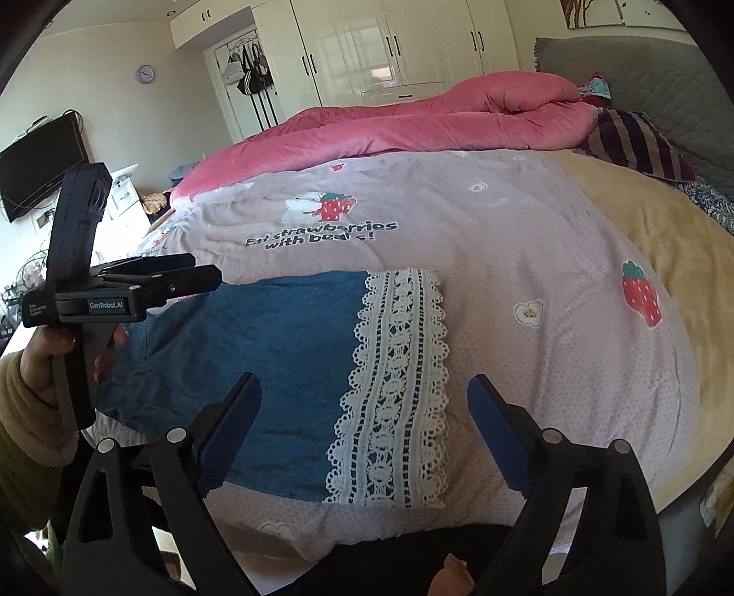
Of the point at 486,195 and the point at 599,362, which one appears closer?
the point at 599,362

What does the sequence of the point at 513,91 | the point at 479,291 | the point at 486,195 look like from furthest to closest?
the point at 513,91, the point at 486,195, the point at 479,291

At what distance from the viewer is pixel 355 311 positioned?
0.764ft

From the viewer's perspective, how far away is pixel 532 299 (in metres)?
0.217

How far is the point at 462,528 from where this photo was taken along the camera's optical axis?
0.415 feet

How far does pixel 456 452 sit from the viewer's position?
152 millimetres

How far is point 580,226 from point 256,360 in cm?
39.4

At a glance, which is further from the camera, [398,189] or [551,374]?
[398,189]

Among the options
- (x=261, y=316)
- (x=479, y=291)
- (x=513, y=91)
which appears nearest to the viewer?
(x=479, y=291)

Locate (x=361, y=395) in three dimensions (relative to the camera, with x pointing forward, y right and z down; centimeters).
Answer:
(17.7, -0.2, 6.1)

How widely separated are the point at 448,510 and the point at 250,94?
12.577 ft

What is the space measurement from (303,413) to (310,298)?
11.4cm

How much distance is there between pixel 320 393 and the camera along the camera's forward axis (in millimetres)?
193

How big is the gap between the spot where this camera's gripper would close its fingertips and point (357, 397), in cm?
5.6

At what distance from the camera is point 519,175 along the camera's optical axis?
1.382ft

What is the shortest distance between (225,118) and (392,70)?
86.67 inches

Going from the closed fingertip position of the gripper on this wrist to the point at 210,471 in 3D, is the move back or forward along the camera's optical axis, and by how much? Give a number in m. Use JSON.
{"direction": "back", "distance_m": 0.070}

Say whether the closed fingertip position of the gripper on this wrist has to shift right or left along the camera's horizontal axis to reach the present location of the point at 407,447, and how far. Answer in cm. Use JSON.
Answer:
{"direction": "right", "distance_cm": 2.2}

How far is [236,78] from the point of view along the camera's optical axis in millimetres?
2326

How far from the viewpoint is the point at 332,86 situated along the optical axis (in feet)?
6.819

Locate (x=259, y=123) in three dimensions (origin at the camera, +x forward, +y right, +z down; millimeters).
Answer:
(2825, -1307, -2238)

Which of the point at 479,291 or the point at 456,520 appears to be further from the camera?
the point at 479,291

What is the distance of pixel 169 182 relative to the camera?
1996mm

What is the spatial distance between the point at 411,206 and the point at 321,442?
1.138ft

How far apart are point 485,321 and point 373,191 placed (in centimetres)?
34.6

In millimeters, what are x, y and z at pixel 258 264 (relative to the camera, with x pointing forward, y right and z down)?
(388, -154, -54)

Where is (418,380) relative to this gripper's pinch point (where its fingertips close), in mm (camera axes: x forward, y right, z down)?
(40, 32, 12)
